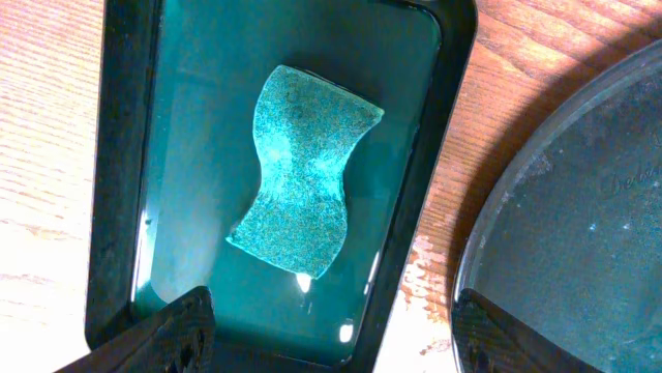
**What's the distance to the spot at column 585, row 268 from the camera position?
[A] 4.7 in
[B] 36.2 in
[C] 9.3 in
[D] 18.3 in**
C

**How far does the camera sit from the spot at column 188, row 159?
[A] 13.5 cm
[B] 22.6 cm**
B

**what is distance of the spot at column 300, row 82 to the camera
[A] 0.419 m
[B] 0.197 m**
B

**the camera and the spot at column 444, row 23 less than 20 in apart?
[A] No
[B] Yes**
B

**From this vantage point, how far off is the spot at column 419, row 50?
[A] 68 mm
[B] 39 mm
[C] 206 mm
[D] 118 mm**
C

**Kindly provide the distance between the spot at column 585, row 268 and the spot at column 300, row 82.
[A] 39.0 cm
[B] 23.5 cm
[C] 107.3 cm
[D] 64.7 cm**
B

